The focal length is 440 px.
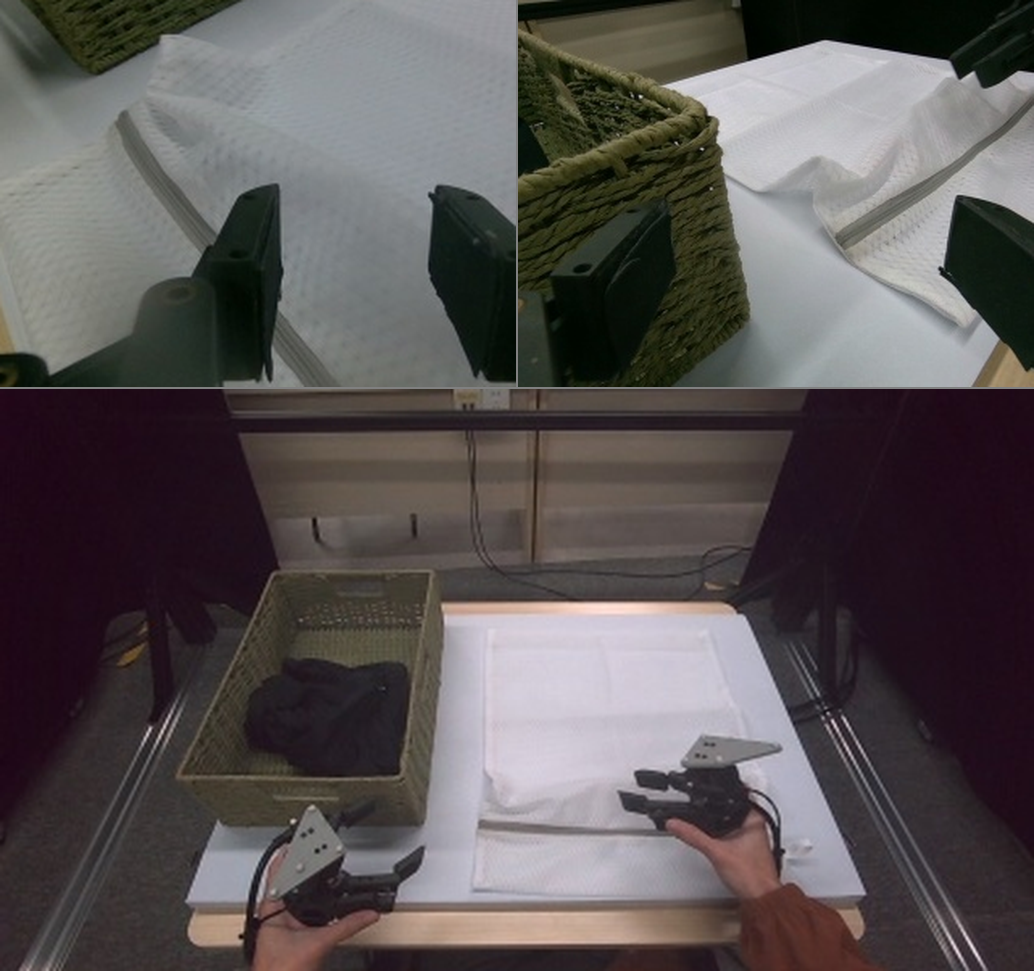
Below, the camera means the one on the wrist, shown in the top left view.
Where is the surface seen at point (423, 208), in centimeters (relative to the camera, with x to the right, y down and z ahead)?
(7.3, 0.7, 18.7)

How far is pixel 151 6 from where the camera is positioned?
31.2 centimetres

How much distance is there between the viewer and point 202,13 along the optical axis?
1.084 feet

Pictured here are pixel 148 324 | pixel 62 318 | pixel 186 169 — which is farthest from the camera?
pixel 186 169

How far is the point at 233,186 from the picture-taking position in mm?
213

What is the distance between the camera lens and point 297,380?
15.7 cm

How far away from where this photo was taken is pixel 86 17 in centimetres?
29.6

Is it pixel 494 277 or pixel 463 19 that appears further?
pixel 463 19

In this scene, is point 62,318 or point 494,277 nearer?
point 494,277

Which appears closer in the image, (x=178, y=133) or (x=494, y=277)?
(x=494, y=277)

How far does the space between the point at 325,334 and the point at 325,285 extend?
19 millimetres

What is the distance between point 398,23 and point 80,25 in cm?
20.3

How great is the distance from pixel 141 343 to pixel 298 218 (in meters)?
0.134

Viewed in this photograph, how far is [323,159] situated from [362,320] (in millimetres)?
81

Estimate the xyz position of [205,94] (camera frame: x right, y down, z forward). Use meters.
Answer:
(-0.029, -0.056, 0.259)

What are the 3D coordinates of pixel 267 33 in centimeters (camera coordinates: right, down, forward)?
(0.8, -11.0, 30.5)

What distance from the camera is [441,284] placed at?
0.295 ft

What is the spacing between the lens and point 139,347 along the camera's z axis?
0.062m

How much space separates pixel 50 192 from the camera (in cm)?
25.4

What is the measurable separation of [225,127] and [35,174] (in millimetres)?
115

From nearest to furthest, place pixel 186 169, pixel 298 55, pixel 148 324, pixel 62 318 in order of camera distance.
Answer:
pixel 148 324
pixel 62 318
pixel 186 169
pixel 298 55

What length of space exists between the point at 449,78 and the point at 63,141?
22.8 cm

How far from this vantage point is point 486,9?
26.4 centimetres
